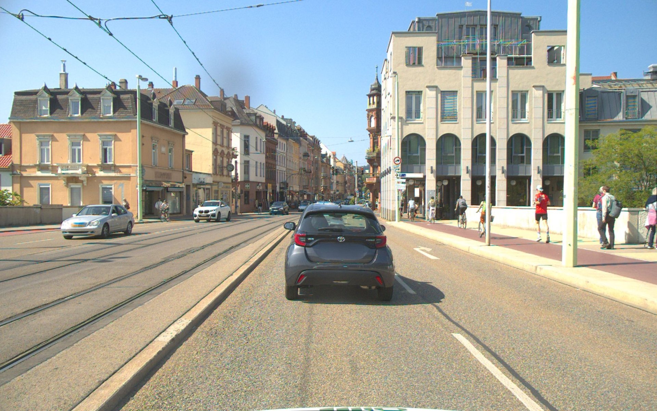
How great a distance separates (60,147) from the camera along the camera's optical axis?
47.6 metres

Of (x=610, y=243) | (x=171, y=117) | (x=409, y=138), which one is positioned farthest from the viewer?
(x=171, y=117)

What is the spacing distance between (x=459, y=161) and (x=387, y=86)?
33.8ft

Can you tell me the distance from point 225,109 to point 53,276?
6301 cm

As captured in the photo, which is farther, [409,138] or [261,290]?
[409,138]

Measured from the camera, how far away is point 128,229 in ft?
85.2

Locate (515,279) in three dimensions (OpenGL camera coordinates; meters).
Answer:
(3.82, -1.55, -11.63)

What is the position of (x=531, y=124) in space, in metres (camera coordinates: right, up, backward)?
(15.98, 5.99, -44.75)

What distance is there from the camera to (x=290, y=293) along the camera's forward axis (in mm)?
8290

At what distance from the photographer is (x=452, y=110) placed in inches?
1771

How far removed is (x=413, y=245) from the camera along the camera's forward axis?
67.4ft

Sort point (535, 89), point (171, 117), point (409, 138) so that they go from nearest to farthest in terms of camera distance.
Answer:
1. point (535, 89)
2. point (409, 138)
3. point (171, 117)

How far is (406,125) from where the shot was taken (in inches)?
1773

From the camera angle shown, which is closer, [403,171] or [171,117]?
[403,171]

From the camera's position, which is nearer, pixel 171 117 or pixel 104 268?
pixel 104 268

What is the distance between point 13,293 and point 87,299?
61.2 inches

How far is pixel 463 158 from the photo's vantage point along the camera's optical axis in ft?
147

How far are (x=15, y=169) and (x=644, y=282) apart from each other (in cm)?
5073

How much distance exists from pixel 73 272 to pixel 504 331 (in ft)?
29.1

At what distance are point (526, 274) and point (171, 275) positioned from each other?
765 cm

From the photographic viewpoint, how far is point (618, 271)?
1107 cm

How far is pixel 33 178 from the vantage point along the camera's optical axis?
157 feet

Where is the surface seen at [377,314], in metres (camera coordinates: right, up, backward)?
(0.63, -1.54, -7.93)
